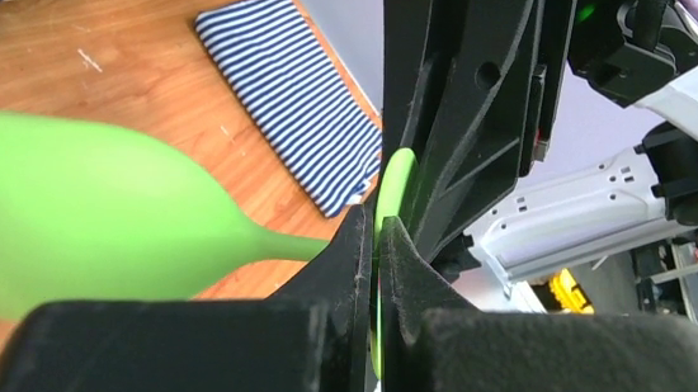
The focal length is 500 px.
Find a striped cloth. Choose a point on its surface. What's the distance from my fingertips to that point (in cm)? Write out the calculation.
Where the fingertips would meet: pixel (375, 222), depth ≈ 14.9 cm
Striped cloth: pixel (259, 38), depth ≈ 62.6 cm
Ahead = object depth − fingertip depth = 62.6 − 14.9 = 47.7 cm
Right of the fingertips ≈ -15.0 cm
Down from the fingertips ≈ -17.3 cm
Distance = √(ahead² + right² + down²) = √(47.7² + (-15.0)² + (-17.3)²) = 52.9 cm
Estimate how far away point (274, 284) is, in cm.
50.4
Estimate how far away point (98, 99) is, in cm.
43.8
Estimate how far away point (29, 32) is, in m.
0.413
